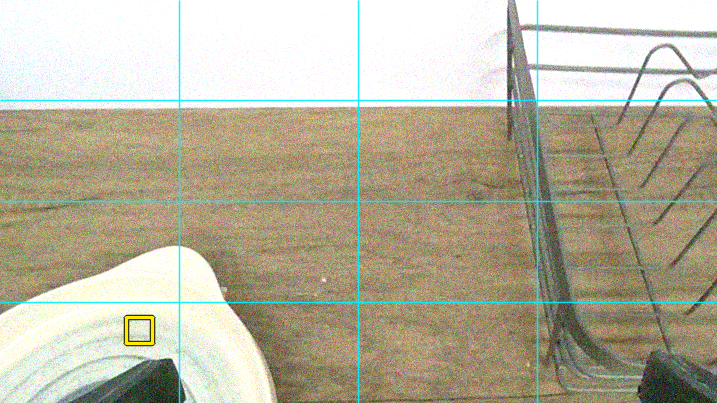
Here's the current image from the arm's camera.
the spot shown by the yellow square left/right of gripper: Left
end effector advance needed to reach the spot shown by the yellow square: 14.8 cm
